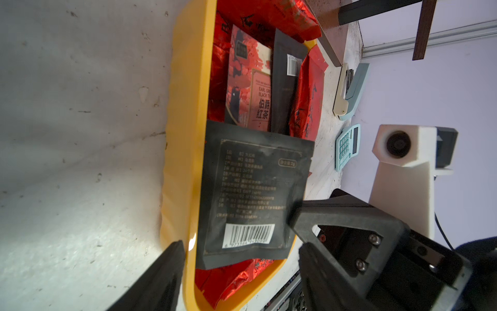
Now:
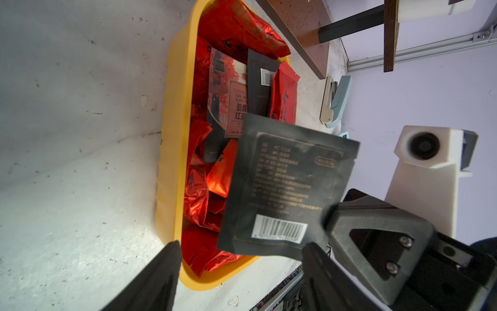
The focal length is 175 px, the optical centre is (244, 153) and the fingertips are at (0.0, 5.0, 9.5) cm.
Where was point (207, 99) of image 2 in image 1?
[226, 94]
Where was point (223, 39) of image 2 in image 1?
[242, 16]
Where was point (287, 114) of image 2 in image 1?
[314, 111]
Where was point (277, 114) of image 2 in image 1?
[304, 111]
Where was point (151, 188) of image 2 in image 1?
[155, 200]
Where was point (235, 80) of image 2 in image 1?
[258, 70]
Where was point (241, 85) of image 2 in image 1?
[265, 75]
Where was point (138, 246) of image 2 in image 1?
[141, 266]
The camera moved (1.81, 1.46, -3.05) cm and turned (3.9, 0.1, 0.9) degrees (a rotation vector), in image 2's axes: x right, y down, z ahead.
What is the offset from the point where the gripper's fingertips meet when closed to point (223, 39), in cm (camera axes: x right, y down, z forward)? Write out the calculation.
Same point in image 1: (242, 16)
Lens distortion: small
With the camera's turn undone = (242, 16) rotated by (-3.9, -0.1, -0.9) degrees = (240, 34)
Parallax in x = 240 - 223 = 17 px
Pixels from centre = 240 - 244 = -4 px
Depth = (focal length · move right - pixels from centre · move ahead) / parallax = (175 · 1.81 - (-4) · (-3.05)) / 17 = (316.75 - 12.2) / 17 = 304.55 / 17 = 17.9 cm
Right of the camera ≈ -2.2 cm
Down from the camera ≈ -10.9 cm
From the fingertips = (right, down, depth) - fingertips = (-2.2, -10.9, 17.9) - (0.0, 5.0, 9.5) = (-2.2, -15.9, 8.4) cm
Between the fingers? no
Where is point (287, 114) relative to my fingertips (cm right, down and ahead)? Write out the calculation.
Same point in image 1: (314, 111)
Lens distortion: small
With the camera's turn undone = (314, 111) rotated by (-3.9, -0.1, -0.9) degrees = (312, 122)
Parallax in x = 312 - 287 = 25 px
Pixels from centre = 312 - 244 = 68 px
Depth = (focal length · move right - pixels from centre · move ahead) / parallax = (175 · 1.81 - 68 · (-3.05)) / 25 = (316.75 - (-207.4)) / 25 = 524.15 / 25 = 21.0 cm
Right of the camera ≈ 5.2 cm
Down from the camera ≈ -4.3 cm
From the fingertips = (right, down, depth) - fingertips = (5.2, -4.3, 21.0) - (0.0, 5.0, 9.5) = (5.2, -9.3, 11.5) cm
Between the fingers? no
